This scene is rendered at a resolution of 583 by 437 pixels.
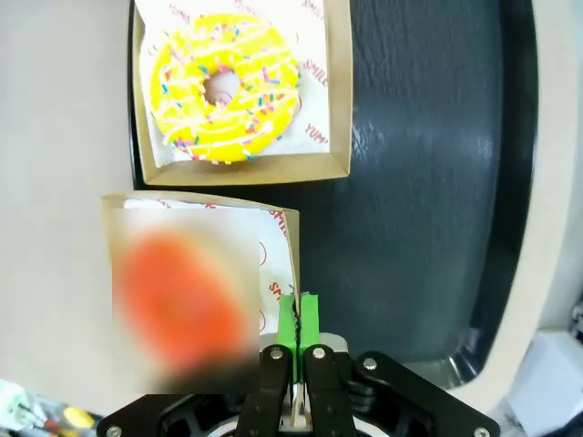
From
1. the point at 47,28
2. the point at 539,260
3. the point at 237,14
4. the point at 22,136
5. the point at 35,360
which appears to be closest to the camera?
the point at 237,14

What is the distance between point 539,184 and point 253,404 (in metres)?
0.282

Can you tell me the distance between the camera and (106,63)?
7.77 inches

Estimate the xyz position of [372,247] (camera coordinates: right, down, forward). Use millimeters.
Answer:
(57, 16, 243)

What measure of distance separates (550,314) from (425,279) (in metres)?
1.641

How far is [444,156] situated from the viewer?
0.221 metres

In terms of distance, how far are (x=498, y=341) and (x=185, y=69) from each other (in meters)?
0.360

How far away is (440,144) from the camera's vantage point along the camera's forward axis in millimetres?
218

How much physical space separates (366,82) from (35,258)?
334 mm

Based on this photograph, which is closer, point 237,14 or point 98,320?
point 237,14

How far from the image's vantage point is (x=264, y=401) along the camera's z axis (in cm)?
8.1

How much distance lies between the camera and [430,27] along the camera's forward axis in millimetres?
191

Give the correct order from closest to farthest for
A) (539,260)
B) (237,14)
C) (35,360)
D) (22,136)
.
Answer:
1. (237,14)
2. (22,136)
3. (539,260)
4. (35,360)

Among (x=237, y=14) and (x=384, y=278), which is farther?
(x=384, y=278)

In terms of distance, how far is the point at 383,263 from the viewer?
0.811 ft

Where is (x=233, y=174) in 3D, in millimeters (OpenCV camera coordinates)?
(-38, -32, 198)

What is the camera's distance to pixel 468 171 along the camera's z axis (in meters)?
0.224

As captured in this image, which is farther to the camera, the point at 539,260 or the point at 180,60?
the point at 539,260

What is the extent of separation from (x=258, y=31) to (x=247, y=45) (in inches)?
0.43

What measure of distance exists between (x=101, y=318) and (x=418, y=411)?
0.297 metres

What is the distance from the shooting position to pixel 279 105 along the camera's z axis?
177mm

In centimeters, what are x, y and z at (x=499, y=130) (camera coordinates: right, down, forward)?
(15.6, -7.3, 21.3)

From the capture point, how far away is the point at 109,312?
10.68 inches
